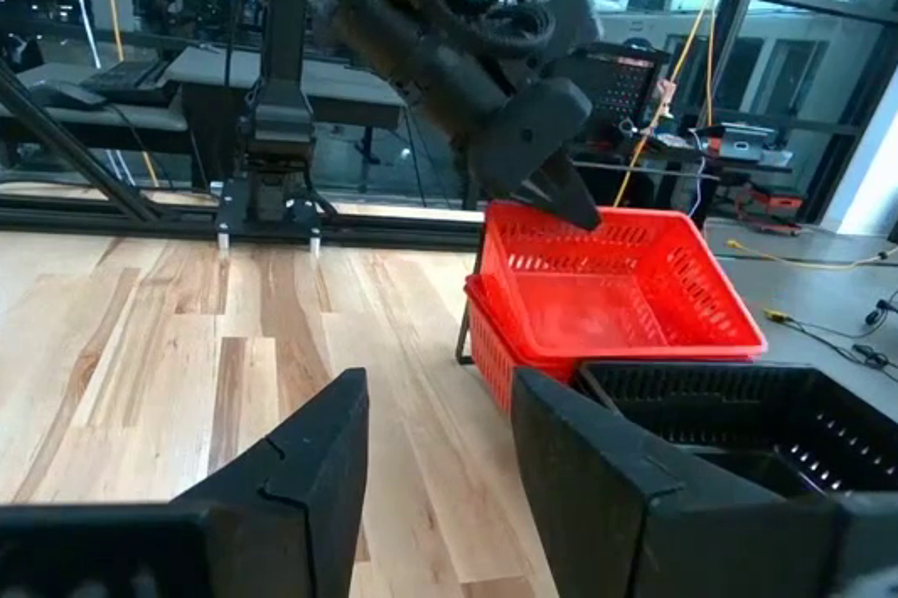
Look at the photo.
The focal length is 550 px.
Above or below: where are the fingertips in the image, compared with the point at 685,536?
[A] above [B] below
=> A
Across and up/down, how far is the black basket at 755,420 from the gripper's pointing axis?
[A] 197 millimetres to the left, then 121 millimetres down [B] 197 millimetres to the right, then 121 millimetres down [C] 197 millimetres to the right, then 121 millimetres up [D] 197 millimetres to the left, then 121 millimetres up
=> B
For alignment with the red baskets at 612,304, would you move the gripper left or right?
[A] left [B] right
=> B
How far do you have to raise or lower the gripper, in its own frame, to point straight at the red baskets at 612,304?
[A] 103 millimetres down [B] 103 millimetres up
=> A
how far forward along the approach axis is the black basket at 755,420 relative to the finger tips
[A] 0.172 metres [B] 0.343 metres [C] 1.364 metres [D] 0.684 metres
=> A
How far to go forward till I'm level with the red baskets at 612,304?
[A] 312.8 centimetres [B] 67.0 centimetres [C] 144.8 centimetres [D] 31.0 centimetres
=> D
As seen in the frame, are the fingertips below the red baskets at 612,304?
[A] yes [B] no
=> A
